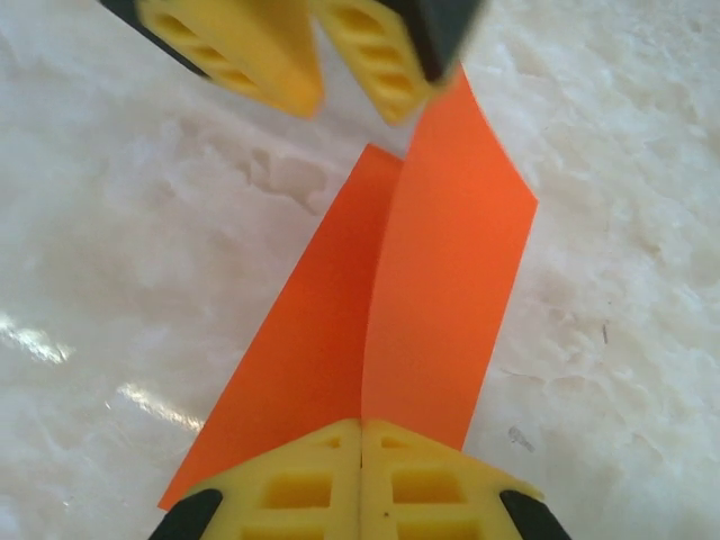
Question: depth of the table at (x=124, y=225)
Use centimetres.
Answer: Around 18.4 centimeters.

Question: Estimate the true distance between the point at (x=199, y=107) and the point at (x=152, y=314). Use centimetres.
Answer: Around 10.6 centimeters.

Question: which of the point at (x=666, y=322) and the point at (x=199, y=107) does the camera see from farther away
Answer: The point at (x=666, y=322).

